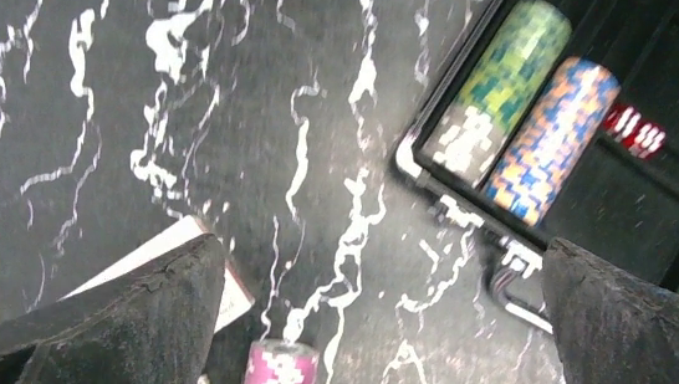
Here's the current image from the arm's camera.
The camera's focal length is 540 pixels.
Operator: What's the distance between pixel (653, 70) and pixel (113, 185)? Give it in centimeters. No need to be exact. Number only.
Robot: 36
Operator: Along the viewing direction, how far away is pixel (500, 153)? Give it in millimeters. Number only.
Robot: 314
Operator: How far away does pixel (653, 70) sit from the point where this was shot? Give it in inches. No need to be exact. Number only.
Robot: 13
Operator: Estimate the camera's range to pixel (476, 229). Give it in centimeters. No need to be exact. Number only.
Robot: 34
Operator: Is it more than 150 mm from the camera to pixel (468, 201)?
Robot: yes
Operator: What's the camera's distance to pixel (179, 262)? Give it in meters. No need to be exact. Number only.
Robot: 0.12
